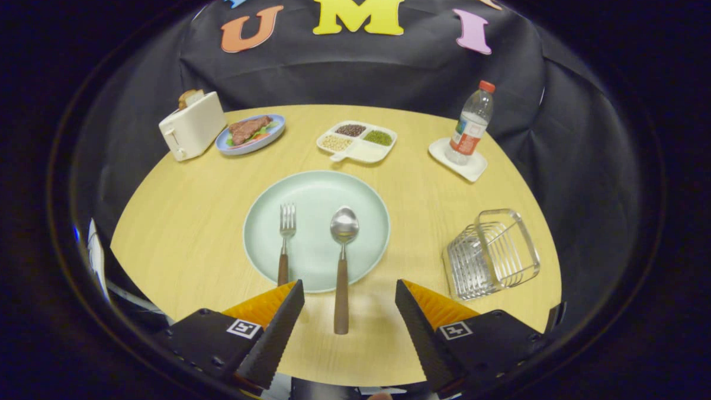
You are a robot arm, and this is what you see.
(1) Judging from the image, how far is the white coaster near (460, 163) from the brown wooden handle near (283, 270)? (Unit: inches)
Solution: 16.3 inches
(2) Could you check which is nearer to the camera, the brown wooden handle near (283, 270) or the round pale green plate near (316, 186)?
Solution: the brown wooden handle
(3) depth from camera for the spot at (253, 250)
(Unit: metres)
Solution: 0.217 metres
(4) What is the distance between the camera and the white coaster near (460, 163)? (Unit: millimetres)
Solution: 378 millimetres
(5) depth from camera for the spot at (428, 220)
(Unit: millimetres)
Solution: 285 millimetres
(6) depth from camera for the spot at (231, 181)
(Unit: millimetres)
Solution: 331 millimetres
